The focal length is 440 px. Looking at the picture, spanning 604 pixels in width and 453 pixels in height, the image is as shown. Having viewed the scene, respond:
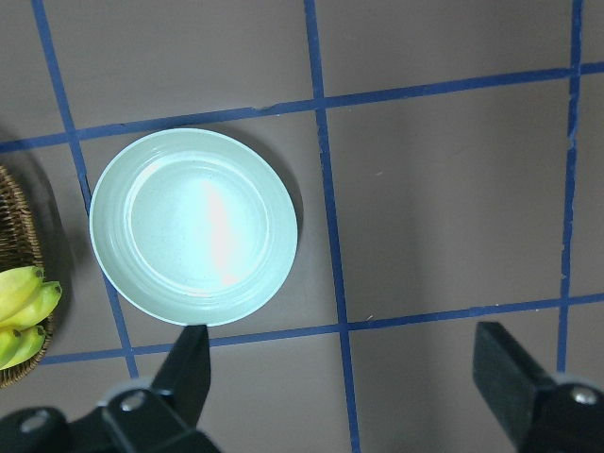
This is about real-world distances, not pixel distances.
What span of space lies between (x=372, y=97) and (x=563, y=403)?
0.355m

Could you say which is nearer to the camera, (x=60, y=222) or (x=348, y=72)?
(x=348, y=72)

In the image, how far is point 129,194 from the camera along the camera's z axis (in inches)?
16.82

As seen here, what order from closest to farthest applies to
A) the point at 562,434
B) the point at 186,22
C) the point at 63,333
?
the point at 562,434, the point at 186,22, the point at 63,333

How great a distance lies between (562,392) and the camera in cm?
10.3

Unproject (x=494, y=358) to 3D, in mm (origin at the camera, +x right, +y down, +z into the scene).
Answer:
(54, 39, 130)

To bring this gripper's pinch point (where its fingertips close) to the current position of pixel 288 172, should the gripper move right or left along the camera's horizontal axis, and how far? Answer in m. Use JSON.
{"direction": "left", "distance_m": 0.032}

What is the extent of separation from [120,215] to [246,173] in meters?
0.132

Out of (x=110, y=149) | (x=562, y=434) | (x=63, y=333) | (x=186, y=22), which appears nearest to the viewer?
(x=562, y=434)

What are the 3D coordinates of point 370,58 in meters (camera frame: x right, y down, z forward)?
(0.056, -0.153, 0.406)

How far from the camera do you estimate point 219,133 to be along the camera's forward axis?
0.400 meters

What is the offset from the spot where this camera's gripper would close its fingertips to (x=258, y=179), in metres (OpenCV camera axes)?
(-0.061, -0.082, 0.263)

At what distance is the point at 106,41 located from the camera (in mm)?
400

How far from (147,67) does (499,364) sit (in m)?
0.393

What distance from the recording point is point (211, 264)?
1.482ft

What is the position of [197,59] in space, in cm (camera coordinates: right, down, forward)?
(-10.3, -15.2, 40.5)

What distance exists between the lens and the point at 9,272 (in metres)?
0.369

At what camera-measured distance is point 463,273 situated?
1.526 feet

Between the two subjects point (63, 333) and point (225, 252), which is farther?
point (63, 333)

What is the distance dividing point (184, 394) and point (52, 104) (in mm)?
397

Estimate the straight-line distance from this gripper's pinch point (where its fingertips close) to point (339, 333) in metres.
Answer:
0.334

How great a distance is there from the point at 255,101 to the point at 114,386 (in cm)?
35.6

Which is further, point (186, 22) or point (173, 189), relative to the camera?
point (173, 189)

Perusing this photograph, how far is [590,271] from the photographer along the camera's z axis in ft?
1.529

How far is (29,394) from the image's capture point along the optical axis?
0.503 meters

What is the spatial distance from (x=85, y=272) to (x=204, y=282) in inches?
4.97

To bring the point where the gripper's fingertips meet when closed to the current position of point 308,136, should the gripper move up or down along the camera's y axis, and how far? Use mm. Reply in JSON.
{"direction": "up", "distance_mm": 124}
